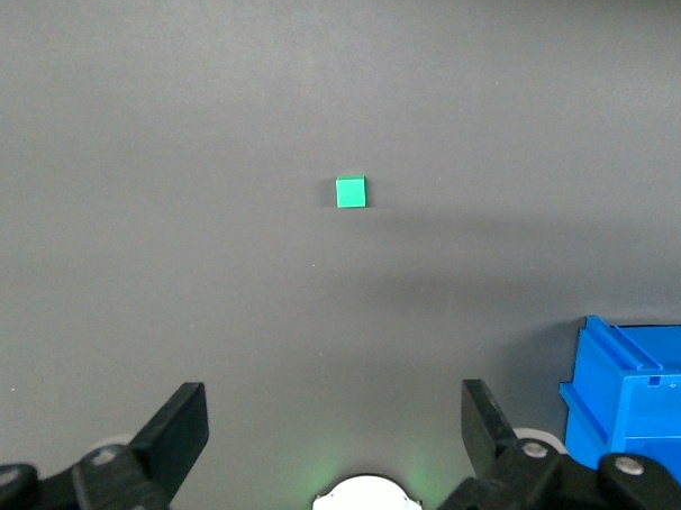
**Tell me whether the hand should shift up or down, as the wrist camera sees it, to point at the green cube. Format: JSON**
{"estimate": "up"}

**How far does the TCP still need to travel forward to reach the level of the green cube in millimeters? Format: JSON**
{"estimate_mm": 404}

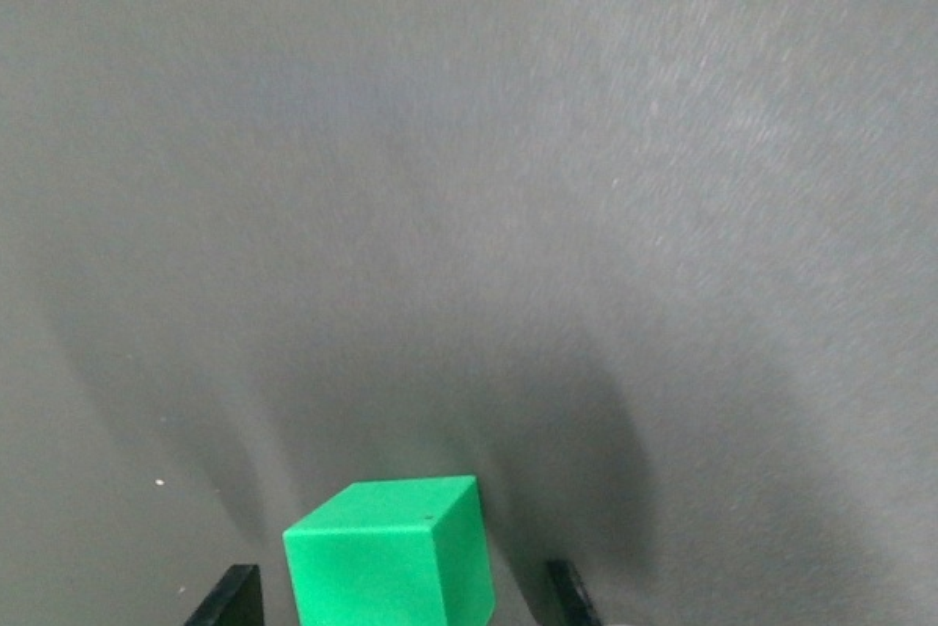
**Tell me whether the hand should shift up or down, as the wrist camera sees it, to point at the green cube. Format: JSON**
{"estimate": "up"}

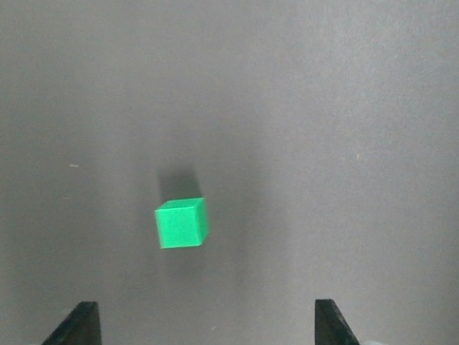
**Tell me whether the hand should shift up or down, as the wrist camera sees it, to point at the green cube. Format: JSON**
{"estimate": "up"}

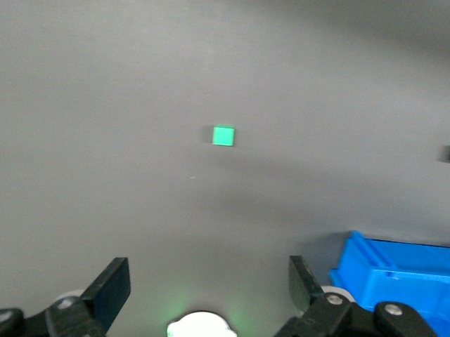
**Tell me whether the hand should shift up or down, as the wrist camera sees it, to point at the green cube. Format: JSON**
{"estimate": "up"}

